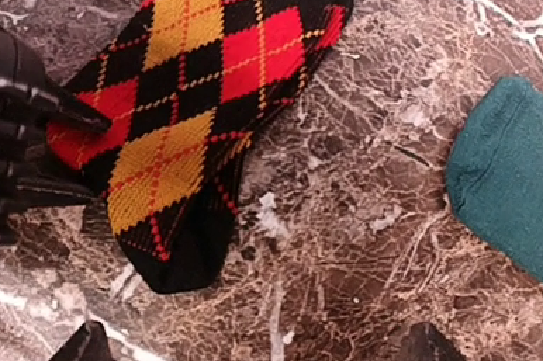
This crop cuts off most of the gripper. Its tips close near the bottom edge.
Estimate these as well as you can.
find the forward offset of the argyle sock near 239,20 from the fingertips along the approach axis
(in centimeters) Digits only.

15.6

